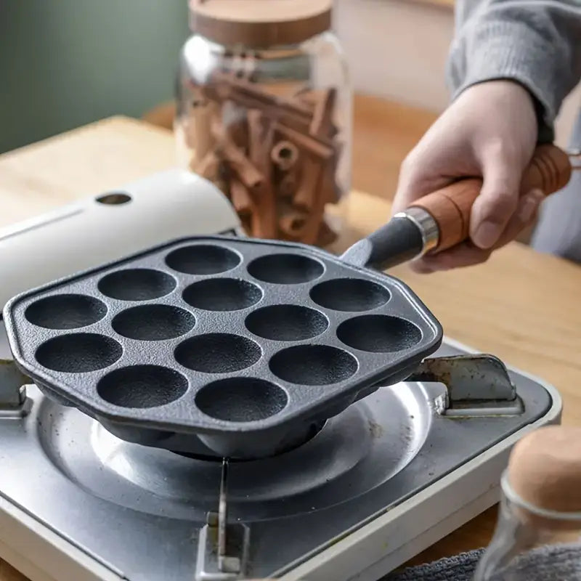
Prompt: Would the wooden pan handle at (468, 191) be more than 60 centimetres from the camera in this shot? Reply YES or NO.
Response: YES

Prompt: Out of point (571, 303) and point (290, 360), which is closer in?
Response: point (290, 360)

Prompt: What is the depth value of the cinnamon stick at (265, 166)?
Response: 119.6 centimetres

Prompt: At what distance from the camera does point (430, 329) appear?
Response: 89.0 centimetres

